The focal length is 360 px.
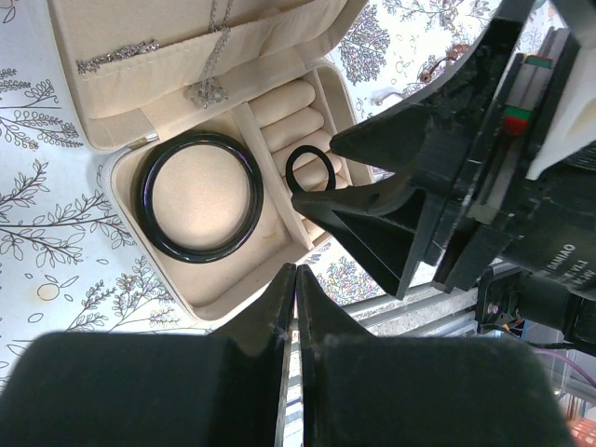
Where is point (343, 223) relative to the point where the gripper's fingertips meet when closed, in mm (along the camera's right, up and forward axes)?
(25, 21, 33)

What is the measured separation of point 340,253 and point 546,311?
31.5 cm

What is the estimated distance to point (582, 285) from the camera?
0.128 m

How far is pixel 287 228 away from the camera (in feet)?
0.823

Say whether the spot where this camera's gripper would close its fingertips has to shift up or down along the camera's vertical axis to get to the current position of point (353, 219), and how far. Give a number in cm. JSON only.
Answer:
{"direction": "up", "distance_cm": 2.3}

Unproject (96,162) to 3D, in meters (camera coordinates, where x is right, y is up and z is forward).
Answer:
(-0.103, 0.033, 0.182)

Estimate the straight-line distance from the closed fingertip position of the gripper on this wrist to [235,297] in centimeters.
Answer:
8.5

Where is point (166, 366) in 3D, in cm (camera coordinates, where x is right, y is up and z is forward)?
(-1.2, -1.3, 3.3)

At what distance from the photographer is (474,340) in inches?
1.37

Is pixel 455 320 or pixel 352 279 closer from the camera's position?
pixel 352 279

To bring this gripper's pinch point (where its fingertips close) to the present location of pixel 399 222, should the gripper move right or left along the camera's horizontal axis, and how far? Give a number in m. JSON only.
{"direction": "right", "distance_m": 0.041}

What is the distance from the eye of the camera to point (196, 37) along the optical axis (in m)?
0.144

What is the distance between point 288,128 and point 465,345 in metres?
0.198

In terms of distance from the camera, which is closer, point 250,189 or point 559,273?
point 559,273

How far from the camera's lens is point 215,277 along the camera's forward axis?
225mm

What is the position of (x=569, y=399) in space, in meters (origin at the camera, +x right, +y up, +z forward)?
(0.548, -0.347, 0.728)

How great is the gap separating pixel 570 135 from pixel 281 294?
87 millimetres

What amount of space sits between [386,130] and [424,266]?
21.3 cm

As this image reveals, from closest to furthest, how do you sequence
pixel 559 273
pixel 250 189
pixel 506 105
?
pixel 506 105 → pixel 559 273 → pixel 250 189

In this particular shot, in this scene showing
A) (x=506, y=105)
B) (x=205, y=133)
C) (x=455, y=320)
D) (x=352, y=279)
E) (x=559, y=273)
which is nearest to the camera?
(x=506, y=105)

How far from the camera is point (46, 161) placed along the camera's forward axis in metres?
0.170

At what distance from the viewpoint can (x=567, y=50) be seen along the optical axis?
4.37 inches

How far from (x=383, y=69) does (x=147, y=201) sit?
0.209m

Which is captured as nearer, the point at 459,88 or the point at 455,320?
the point at 459,88

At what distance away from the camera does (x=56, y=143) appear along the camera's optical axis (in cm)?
17.1

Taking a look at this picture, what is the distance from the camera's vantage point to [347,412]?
31mm

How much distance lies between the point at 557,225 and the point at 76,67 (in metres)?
0.168
